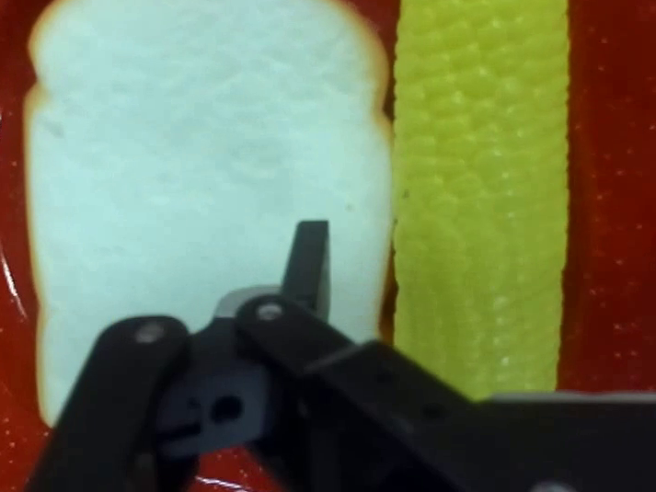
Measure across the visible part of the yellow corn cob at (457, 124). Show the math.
True span ~ 3.8 cm
Opposite edges: (393, 124), (568, 125)
Span in pixels = sqrt((568 - 393)**2 + (125 - 124)**2) = 175 px
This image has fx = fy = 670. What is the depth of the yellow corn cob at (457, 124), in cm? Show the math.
Depth = focal length * true span / span in pixels = 670 * 3.8 / 175 = 14.5 cm
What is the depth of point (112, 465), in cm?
8.1
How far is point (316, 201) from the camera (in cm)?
16.2
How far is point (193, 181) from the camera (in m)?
0.16
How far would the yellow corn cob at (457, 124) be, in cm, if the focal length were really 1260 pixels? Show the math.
Depth = focal length * true span / span in pixels = 1260 * 3.8 / 175 = 27.4 cm
